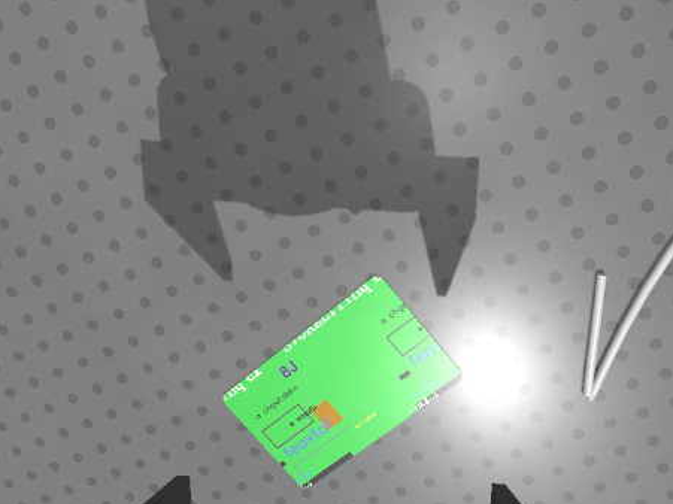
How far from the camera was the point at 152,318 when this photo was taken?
212 mm

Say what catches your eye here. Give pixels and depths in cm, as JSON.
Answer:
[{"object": "card", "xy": [342, 383], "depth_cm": 20.3}]

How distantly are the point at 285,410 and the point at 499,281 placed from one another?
0.102m

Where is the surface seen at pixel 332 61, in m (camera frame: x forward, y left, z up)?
(0.181, 0.001, 0.067)

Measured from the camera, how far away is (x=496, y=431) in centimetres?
19.7

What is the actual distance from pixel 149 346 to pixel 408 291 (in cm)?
11.0

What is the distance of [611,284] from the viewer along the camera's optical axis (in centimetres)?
17.9

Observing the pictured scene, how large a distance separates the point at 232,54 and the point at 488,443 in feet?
0.588

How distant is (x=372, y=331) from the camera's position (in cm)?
19.7

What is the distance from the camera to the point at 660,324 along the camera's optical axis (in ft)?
0.585

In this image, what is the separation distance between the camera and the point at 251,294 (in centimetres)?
20.3

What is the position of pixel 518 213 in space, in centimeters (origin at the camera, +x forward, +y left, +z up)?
(18.0, -6.7, 1.4)

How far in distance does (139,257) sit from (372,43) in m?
0.122

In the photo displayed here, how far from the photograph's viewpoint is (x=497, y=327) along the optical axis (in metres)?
0.189

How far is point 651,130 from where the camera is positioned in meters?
0.167
